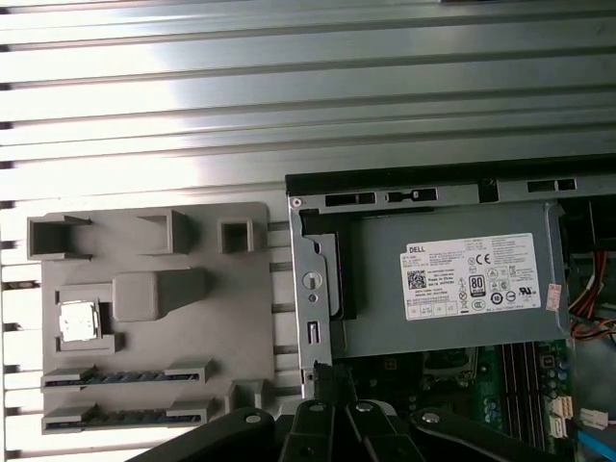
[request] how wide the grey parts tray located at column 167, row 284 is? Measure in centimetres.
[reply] 21.5 cm
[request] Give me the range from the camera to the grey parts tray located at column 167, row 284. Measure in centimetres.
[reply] 24.6 cm
